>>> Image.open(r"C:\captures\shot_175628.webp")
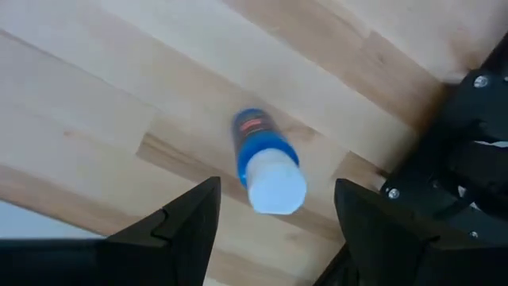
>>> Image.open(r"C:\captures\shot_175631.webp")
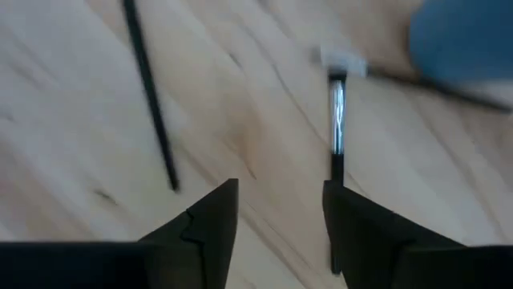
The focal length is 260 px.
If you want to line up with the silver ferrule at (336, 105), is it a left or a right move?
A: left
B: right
B
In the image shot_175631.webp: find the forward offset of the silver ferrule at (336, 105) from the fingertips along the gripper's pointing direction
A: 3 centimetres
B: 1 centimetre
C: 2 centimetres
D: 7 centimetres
D
